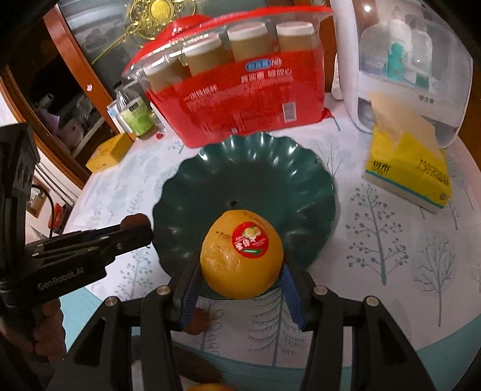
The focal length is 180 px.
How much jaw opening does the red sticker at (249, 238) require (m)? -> It measures about 0.02 metres.
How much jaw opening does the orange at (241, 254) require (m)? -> It measures about 0.05 metres.
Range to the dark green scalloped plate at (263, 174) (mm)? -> Looks like 251 millimetres.
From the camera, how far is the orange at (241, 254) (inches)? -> Depth: 4 inches.
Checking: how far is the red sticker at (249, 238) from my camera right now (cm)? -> 9 centimetres or so.
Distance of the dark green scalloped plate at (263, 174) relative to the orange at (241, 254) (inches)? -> They're about 7 inches apart.
